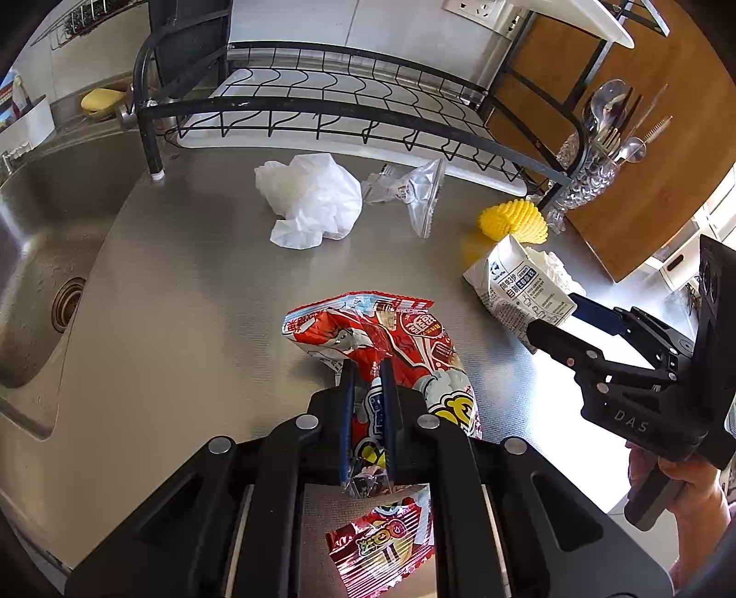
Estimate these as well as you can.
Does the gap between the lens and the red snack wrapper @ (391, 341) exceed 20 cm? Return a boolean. False
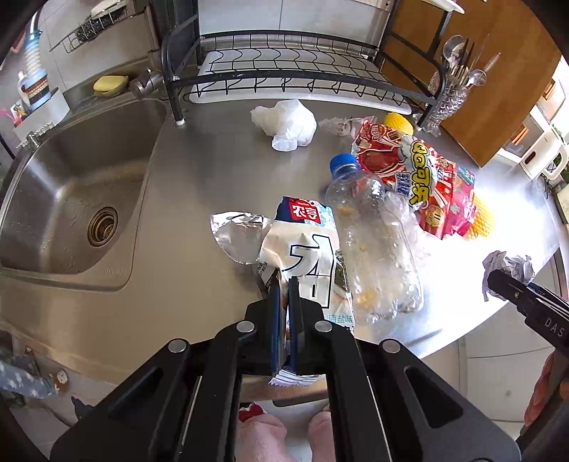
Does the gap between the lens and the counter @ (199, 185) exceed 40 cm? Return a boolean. False
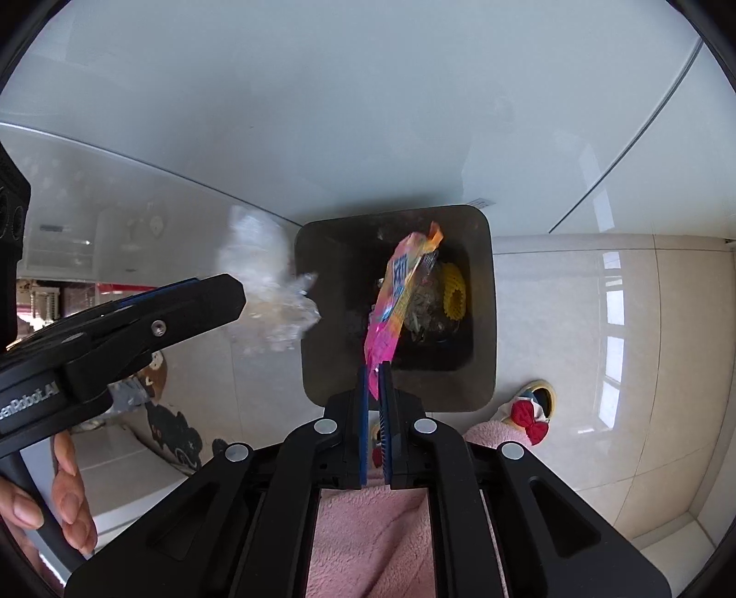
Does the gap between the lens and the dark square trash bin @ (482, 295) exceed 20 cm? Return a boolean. True
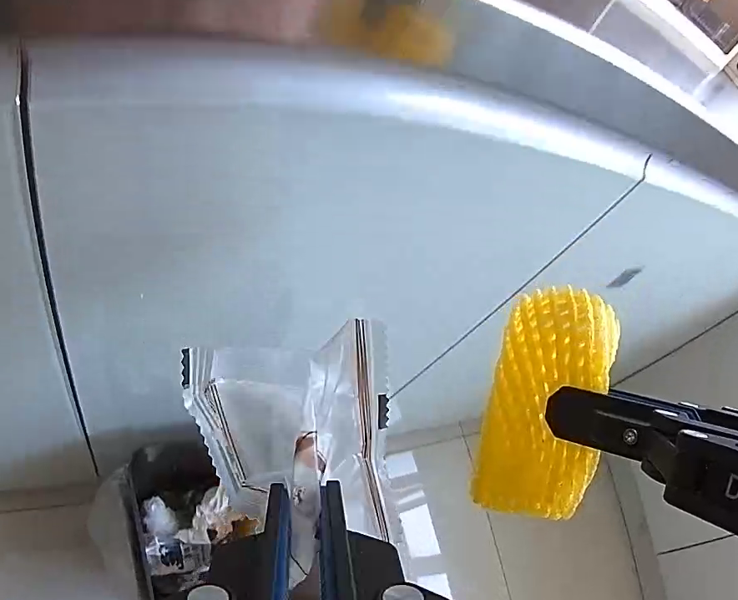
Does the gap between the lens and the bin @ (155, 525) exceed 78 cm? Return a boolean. False
